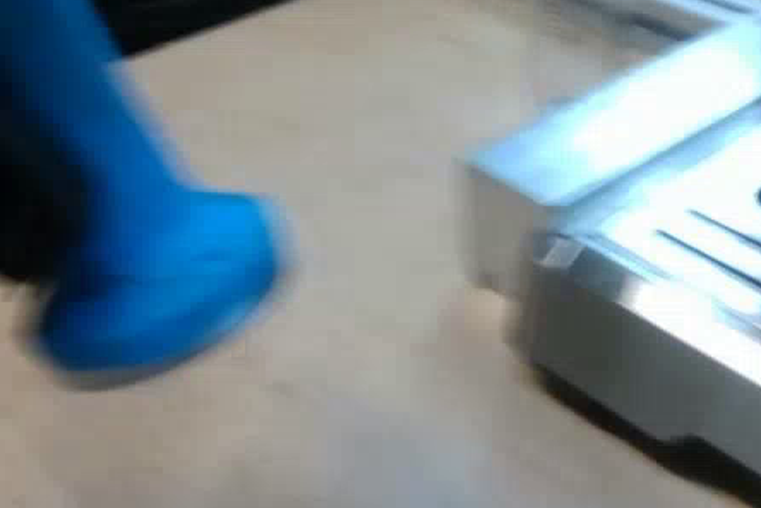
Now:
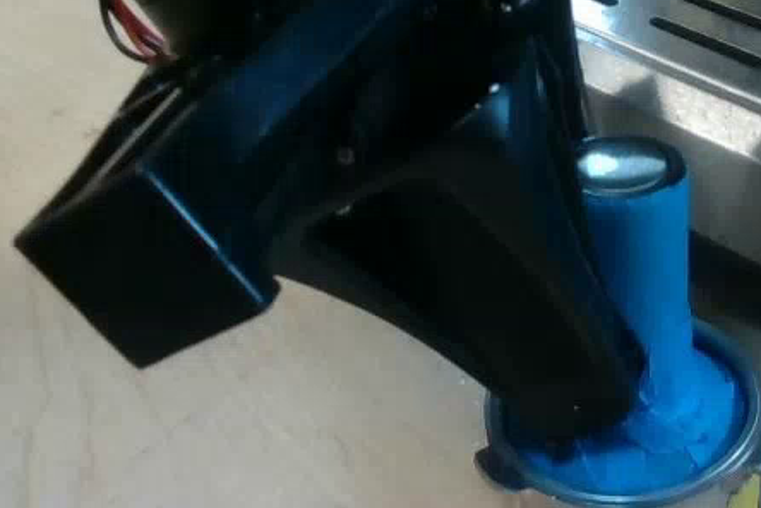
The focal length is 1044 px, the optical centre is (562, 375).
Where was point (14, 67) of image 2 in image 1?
hidden
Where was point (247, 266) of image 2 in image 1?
moved
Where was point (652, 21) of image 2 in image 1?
out of view
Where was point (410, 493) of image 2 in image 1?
out of view
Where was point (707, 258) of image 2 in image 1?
out of view
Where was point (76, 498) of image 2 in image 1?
out of view
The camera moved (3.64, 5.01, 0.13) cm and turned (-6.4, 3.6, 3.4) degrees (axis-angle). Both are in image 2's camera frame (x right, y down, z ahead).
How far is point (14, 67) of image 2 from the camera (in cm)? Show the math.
Same point in image 1: hidden, so can't triangulate
Depth ~ 38.8 cm
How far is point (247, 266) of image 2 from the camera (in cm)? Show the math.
Same point in image 1: it moved, so can't triangulate
Depth ~ 13.0 cm
